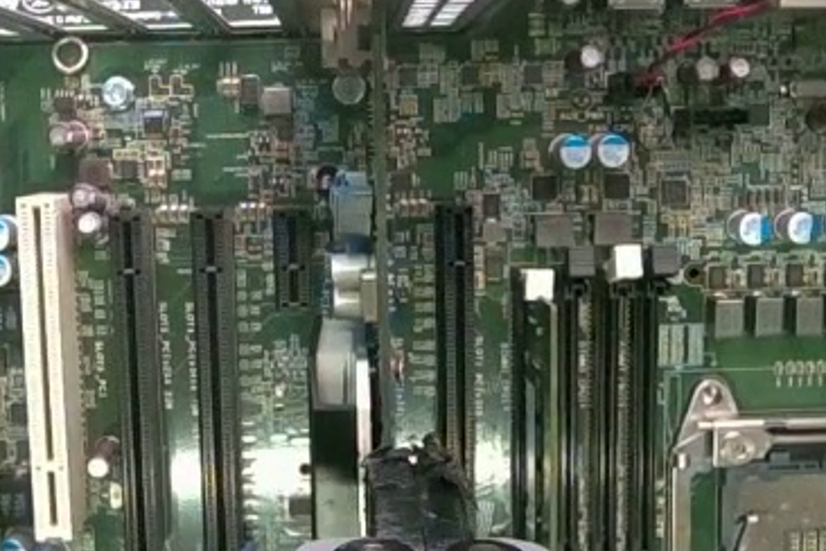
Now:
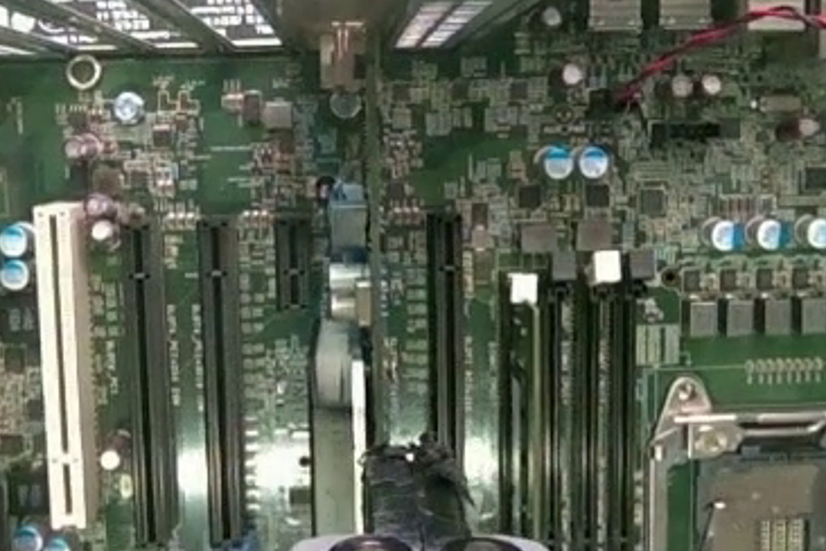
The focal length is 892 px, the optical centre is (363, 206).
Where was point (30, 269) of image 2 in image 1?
[12, 264]
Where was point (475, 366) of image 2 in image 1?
[485, 369]
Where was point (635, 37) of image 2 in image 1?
[657, 17]
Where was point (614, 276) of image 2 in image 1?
[636, 272]
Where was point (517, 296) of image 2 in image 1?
[532, 293]
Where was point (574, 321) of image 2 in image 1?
[592, 320]
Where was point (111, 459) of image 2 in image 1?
[100, 467]
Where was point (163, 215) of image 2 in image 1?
[155, 207]
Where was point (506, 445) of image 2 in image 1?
[520, 452]
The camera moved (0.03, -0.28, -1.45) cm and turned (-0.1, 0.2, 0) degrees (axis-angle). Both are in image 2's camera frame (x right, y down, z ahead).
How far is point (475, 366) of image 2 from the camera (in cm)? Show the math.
In image 1: (485, 369)
Lens distortion: small
Without the rotation = (485, 369) rotated by (0.1, -0.2, 0) degrees = (482, 367)
Shift in x = 482 − 475 = 7 px, too small to triangulate
Depth ≈ 24.5 cm
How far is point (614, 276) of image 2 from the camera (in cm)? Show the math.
In image 1: (636, 272)
Lens distortion: small
Without the rotation = (636, 272) rotated by (0.1, -0.2, 0) degrees = (633, 270)
Shift in x = 633 − 614 = 19 px
Pixels from centre = 633 − 363 = 270 px
Depth = (focal length × move right − pixels from centre × move ahead) / shift = (892 × 0.03 − 270 × (-1.45)) / 19 = (26.76 − (-391.5)) / 19 = 418.26 / 19 = 22.0 cm
